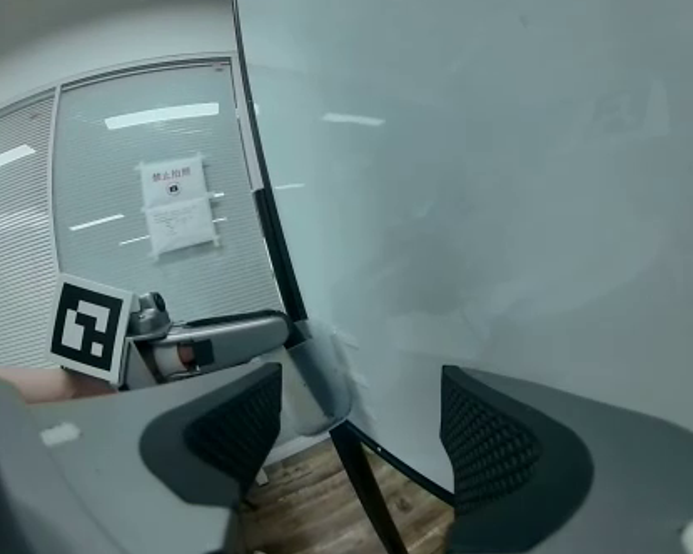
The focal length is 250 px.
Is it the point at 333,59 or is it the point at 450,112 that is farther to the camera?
the point at 333,59

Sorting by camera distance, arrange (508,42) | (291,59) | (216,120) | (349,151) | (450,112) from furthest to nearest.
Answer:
(216,120)
(291,59)
(349,151)
(450,112)
(508,42)

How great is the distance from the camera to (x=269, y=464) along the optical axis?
1.229 meters

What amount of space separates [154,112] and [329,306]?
1534mm

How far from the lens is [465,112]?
80mm

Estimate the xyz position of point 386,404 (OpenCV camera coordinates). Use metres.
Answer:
(0.033, 0.111, 0.207)

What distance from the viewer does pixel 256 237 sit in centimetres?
124.9

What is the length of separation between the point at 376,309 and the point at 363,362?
0.068 meters

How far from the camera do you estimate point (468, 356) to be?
0.118 m

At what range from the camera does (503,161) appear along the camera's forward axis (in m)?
0.075

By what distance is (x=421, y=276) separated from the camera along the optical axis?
0.425 feet

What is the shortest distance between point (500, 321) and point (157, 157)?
59.00 inches

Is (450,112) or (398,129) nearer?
(450,112)

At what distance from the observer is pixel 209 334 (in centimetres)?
17.9

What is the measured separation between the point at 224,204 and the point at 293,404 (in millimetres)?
1207

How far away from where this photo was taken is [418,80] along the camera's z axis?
0.295ft

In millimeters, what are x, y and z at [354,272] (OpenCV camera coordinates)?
(6, -3, 184)
